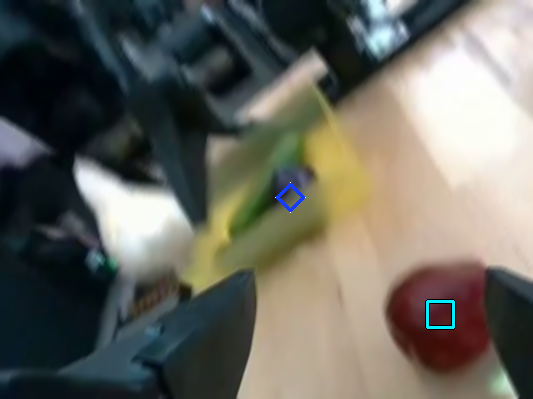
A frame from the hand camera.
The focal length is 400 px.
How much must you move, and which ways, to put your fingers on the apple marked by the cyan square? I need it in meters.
right 0.065; down 0.091; forward 0.129
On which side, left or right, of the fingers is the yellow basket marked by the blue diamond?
left
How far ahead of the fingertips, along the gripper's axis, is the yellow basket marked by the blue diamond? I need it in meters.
0.362
